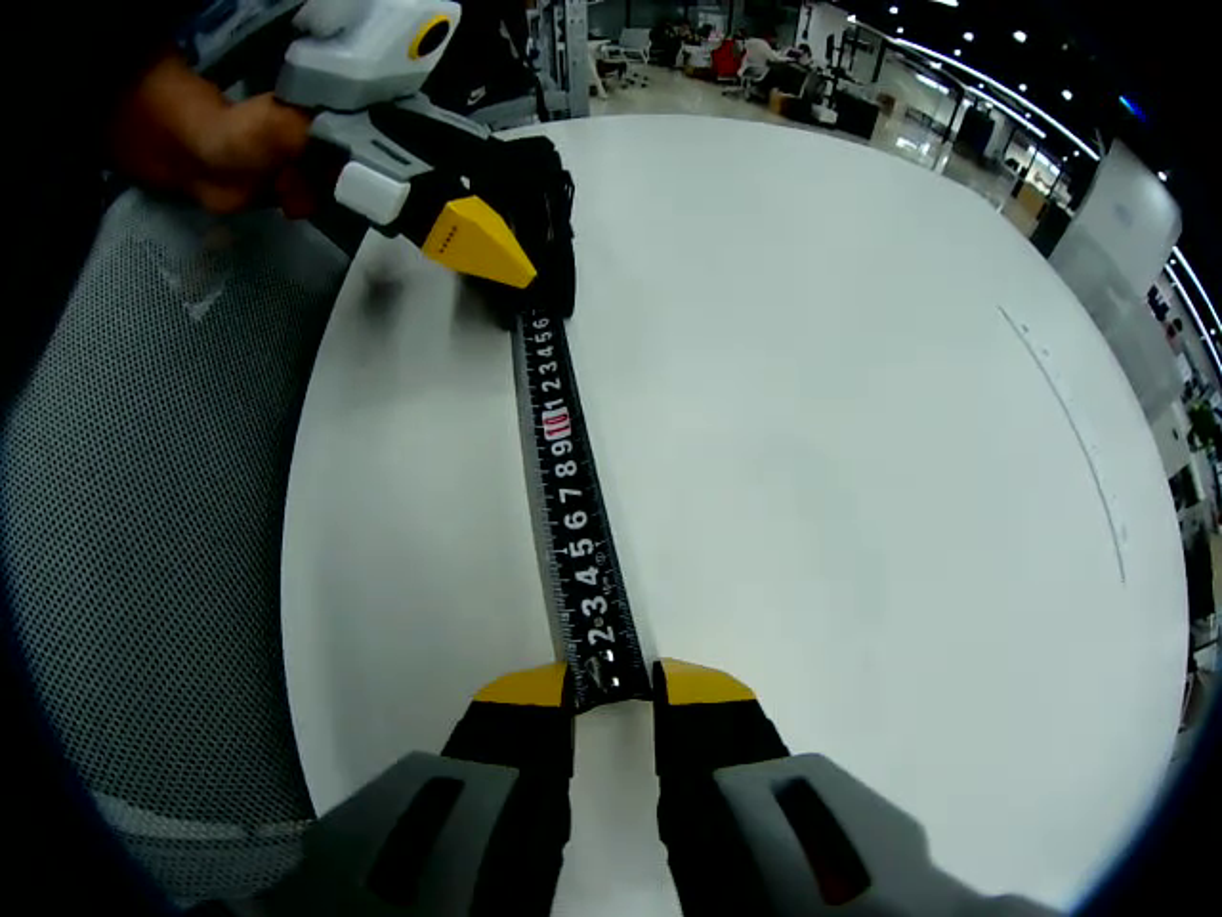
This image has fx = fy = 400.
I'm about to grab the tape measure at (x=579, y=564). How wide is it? 0.9 in
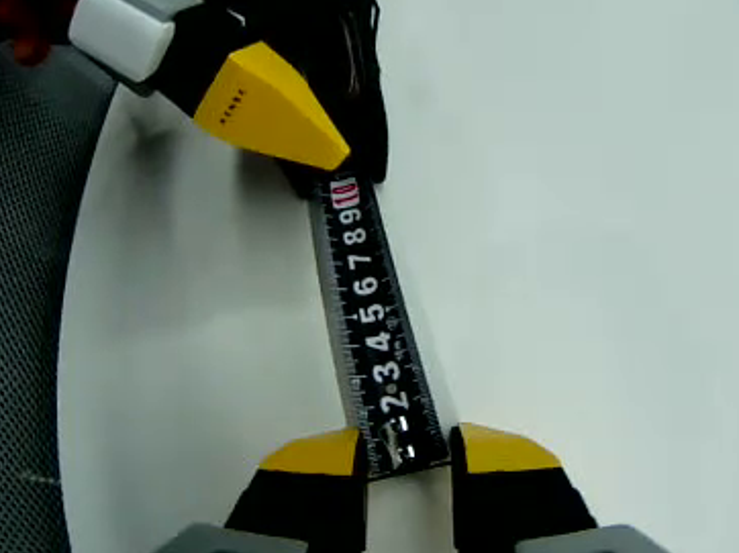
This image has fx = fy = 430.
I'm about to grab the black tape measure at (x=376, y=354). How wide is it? 1.0 in
